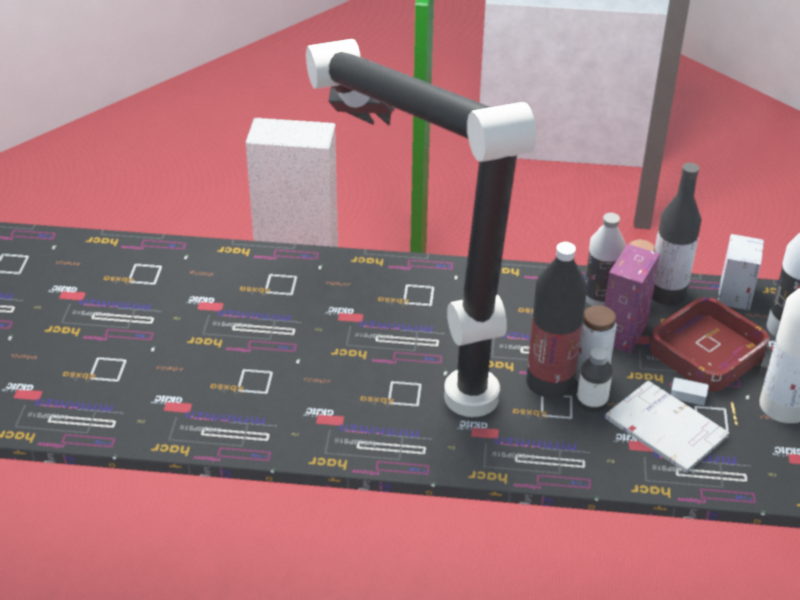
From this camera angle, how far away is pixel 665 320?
97.15 inches

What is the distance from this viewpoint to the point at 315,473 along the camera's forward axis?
2227 mm

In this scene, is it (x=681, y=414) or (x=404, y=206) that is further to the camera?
(x=404, y=206)

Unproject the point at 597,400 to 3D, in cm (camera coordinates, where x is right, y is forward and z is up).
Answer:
(34.9, 232.3, -17.7)

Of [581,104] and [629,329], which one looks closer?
[629,329]

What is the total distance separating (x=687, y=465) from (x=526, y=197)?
7.424ft

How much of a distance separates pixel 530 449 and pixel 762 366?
0.474 m

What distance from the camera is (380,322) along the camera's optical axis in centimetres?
251.7

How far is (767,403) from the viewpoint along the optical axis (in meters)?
2.331

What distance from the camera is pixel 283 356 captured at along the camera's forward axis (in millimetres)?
2443

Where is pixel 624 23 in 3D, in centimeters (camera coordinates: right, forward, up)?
(71.5, 419.5, 88.1)

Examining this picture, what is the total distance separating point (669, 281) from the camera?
8.282ft

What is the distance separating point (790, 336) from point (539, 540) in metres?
1.269

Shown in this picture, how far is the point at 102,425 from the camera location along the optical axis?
230.6cm

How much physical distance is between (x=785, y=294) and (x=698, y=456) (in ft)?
1.270

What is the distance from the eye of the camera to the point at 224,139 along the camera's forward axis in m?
4.649

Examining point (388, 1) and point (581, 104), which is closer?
point (581, 104)
